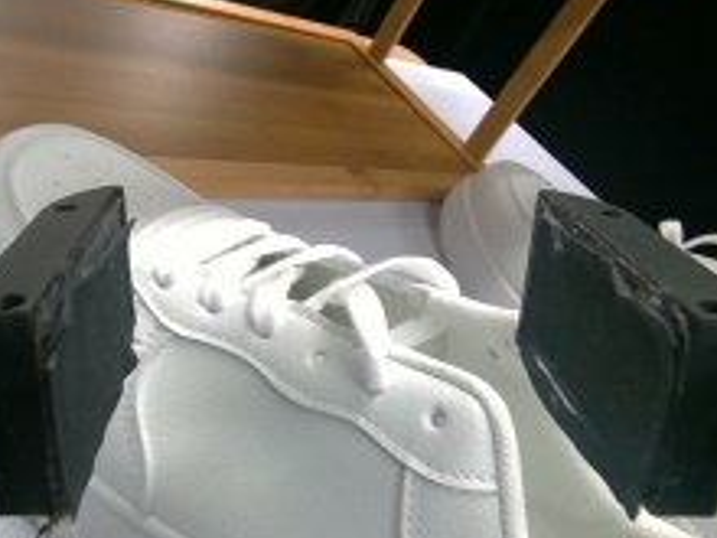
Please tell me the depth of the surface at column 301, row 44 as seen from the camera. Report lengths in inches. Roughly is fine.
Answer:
Estimated at 22 inches.
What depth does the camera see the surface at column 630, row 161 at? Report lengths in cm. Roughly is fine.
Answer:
Roughly 134 centimetres from the viewpoint.
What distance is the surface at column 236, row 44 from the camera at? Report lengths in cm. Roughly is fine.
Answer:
Around 50 centimetres.
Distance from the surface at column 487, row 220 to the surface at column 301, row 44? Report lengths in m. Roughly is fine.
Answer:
Best guess: 0.25 metres.
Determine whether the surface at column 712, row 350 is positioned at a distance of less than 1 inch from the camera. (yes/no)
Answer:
no
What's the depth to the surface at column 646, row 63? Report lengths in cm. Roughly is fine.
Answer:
That's 131 centimetres.
